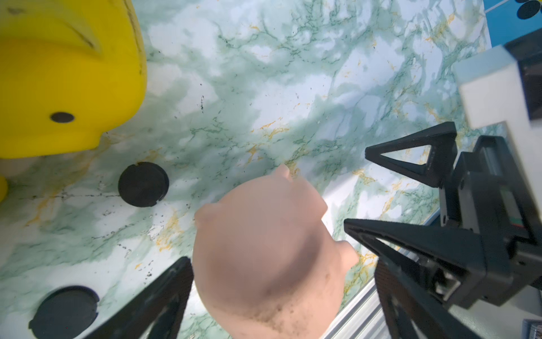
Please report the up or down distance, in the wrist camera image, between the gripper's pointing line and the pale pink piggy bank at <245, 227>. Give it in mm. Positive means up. 5
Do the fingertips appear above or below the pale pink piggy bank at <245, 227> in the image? below
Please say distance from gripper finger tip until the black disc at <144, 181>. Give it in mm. 134
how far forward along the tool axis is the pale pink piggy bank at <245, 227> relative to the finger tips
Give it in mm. 20
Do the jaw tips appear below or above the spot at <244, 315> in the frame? above
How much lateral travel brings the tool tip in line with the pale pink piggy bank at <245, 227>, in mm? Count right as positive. -20
